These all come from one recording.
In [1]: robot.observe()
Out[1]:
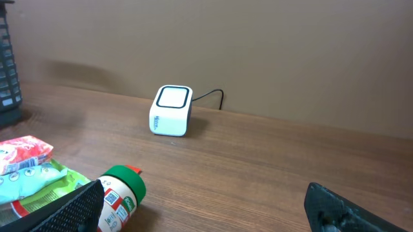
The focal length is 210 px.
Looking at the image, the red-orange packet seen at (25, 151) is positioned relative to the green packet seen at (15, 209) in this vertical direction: up.
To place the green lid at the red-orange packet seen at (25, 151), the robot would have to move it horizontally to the left in the image.
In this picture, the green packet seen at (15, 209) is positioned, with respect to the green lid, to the left.
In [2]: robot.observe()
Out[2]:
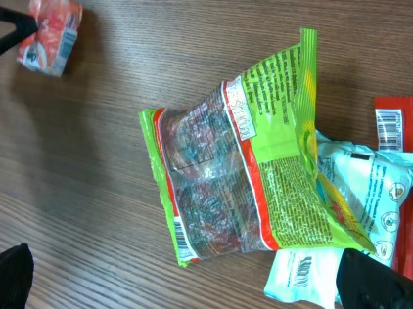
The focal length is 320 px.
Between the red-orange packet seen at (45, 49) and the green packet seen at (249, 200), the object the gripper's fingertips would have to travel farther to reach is the red-orange packet.
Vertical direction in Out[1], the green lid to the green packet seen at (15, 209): down.
